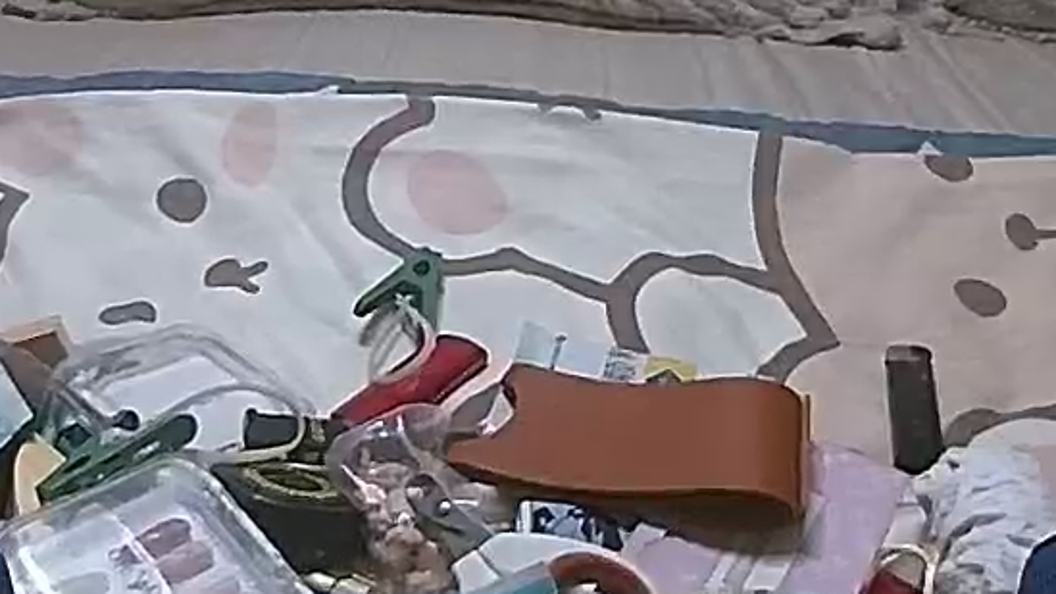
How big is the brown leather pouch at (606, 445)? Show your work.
True size ≈ 10.4 cm
Edges: (463, 438), (807, 456)
Apparent size = √((807 − 463)² + (456 − 438)²) = 344 px
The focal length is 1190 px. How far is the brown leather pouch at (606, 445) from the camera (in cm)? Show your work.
Distance from the camera = focal length × true size ÷ apparent size = 1190 × 10.4 ÷ 344 = 36.0 cm
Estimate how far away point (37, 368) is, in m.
0.371
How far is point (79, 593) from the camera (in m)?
0.286
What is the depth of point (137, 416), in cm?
34.9
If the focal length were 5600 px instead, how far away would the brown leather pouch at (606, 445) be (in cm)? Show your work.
Distance from the camera = focal length × true size ÷ apparent size = 5600 × 10.4 ÷ 344 = 169.3 cm
